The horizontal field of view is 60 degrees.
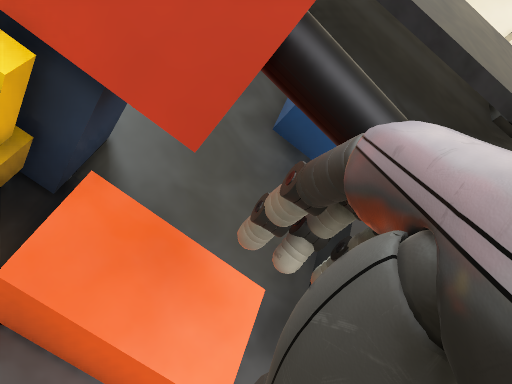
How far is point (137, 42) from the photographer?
185mm

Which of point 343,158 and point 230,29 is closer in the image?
point 343,158

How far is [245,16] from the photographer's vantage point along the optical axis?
0.165m

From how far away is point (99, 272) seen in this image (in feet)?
0.756

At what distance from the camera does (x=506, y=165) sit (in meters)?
0.075

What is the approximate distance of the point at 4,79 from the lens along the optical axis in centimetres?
18.6

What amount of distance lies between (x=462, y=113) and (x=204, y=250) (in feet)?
2.430

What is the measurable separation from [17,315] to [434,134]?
217mm

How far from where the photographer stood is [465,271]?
0.202 feet

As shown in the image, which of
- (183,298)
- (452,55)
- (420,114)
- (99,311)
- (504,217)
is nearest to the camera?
(504,217)

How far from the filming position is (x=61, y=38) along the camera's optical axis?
7.66 inches

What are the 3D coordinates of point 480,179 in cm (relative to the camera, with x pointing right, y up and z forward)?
(3.7, 0.2, 7.2)

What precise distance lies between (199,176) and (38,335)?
181mm

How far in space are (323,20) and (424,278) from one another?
27.69 inches

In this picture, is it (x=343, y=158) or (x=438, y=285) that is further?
(x=343, y=158)

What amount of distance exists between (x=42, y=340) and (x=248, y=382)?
136 millimetres

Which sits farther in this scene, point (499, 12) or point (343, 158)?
point (499, 12)

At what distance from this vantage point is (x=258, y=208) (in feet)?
0.610

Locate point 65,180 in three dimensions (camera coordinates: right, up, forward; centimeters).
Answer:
(-12.9, 0.8, 30.0)

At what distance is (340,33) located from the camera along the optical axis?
71.9 centimetres

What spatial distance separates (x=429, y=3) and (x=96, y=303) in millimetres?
636

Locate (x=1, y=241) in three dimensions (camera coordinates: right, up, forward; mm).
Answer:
(-149, -29, 260)

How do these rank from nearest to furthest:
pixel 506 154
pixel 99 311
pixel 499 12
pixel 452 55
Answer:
1. pixel 506 154
2. pixel 99 311
3. pixel 452 55
4. pixel 499 12
